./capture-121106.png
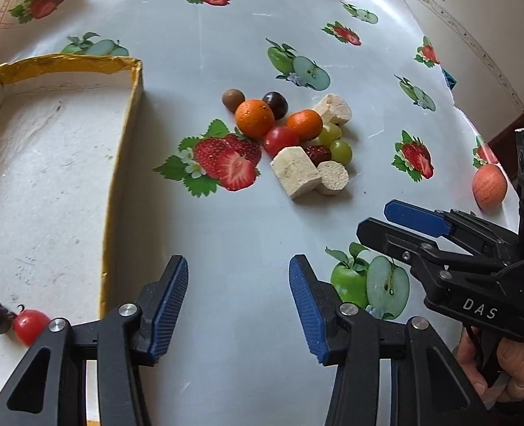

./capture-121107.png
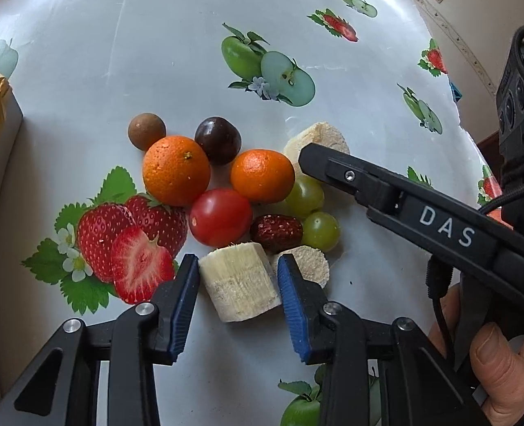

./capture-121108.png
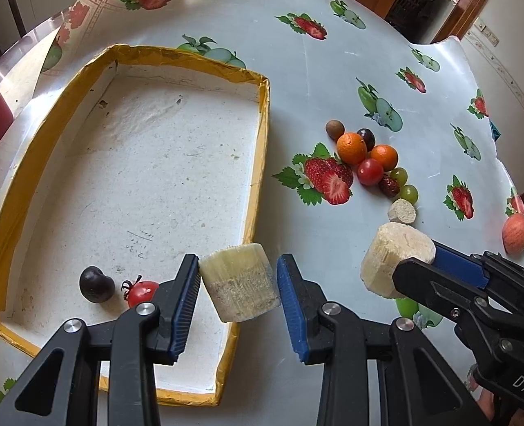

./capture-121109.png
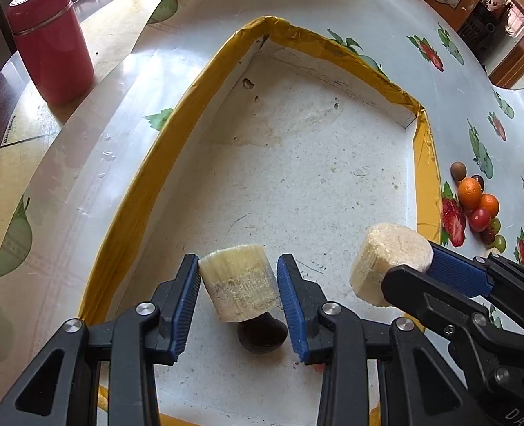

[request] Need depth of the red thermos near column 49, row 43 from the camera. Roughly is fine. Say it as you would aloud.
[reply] twelve centimetres
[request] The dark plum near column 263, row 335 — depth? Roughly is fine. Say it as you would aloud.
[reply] twelve centimetres
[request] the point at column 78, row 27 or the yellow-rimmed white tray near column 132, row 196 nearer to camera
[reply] the yellow-rimmed white tray near column 132, row 196
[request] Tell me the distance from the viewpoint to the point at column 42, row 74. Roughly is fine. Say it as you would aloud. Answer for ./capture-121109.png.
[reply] fourteen centimetres
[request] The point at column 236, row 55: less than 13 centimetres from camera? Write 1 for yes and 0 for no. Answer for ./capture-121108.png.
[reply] 0
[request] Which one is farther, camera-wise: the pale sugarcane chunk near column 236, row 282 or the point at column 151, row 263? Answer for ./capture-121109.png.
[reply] the point at column 151, row 263
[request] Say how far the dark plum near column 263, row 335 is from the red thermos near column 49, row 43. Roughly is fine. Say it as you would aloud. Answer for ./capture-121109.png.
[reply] twenty-eight centimetres
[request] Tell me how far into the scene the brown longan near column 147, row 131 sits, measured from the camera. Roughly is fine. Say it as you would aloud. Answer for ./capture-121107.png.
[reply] twelve centimetres
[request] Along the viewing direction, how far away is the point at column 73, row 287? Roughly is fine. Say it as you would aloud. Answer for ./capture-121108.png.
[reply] fifteen centimetres
